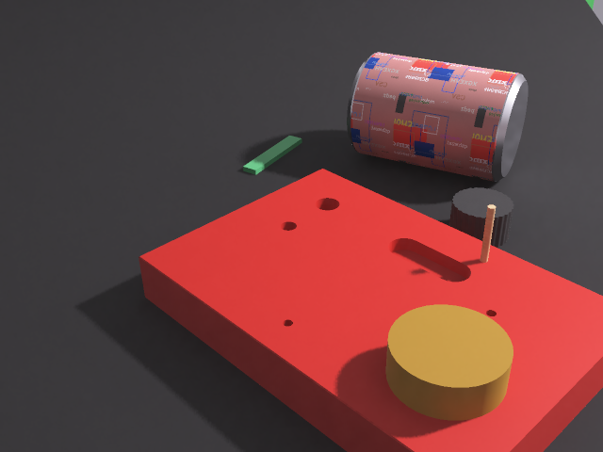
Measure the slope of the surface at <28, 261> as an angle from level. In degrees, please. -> approx. 0°
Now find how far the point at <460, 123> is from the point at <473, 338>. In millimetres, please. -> approx. 206 millimetres
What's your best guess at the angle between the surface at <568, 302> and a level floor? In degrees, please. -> approx. 0°
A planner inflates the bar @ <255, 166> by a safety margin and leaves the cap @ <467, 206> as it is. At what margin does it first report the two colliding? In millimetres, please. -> approx. 145 millimetres
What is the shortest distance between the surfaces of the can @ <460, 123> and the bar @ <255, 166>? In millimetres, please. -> approx. 47 millimetres
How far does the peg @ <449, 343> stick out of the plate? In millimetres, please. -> approx. 18 millimetres
